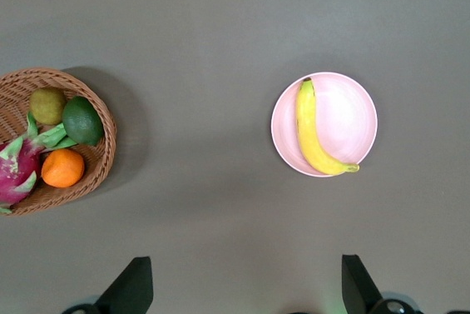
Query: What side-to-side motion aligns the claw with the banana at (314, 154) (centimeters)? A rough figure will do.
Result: Approximately 10 cm right.
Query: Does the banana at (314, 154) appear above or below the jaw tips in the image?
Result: In the image, the banana at (314, 154) is above the jaw tips.
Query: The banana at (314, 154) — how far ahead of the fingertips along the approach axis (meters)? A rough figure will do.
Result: 0.43 m forward.
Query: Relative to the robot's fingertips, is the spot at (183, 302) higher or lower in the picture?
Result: The spot at (183, 302) is lower in the picture.
